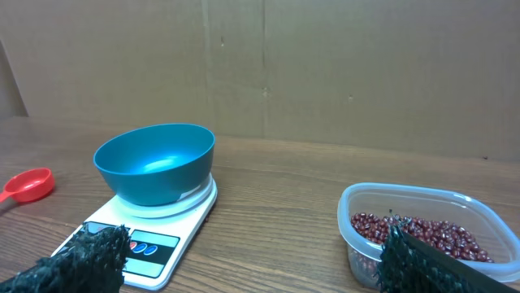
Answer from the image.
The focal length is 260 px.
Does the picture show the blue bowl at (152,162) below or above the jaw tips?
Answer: Above
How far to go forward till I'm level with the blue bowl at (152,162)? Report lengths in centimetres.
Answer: 32.4 cm
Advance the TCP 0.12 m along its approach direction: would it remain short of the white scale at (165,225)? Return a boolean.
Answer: True
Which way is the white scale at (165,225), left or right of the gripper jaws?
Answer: Left
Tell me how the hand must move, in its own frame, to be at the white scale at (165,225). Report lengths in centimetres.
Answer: 12.2 cm to the left, then 16.6 cm down, then 19.7 cm forward
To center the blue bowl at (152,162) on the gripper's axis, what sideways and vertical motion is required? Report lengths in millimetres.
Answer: 183 mm to the left, then 142 mm down
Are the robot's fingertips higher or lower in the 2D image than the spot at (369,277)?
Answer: Higher
